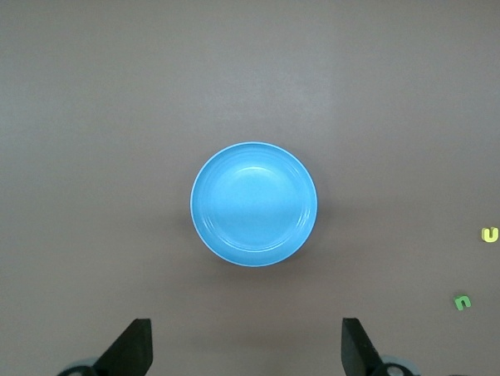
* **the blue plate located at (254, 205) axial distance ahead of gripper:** 35.8 centimetres
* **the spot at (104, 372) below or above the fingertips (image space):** below
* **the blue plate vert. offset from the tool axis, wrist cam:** up 2.8 centimetres
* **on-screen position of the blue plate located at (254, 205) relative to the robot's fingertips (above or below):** above
